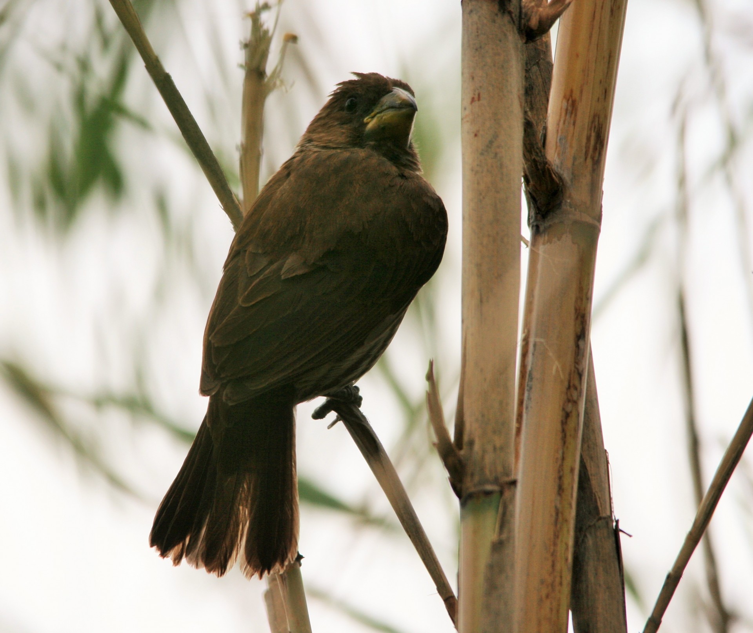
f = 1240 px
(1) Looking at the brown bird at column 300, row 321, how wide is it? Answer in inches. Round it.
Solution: 2
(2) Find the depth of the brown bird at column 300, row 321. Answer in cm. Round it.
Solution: 40
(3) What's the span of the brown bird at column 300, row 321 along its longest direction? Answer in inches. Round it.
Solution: 7
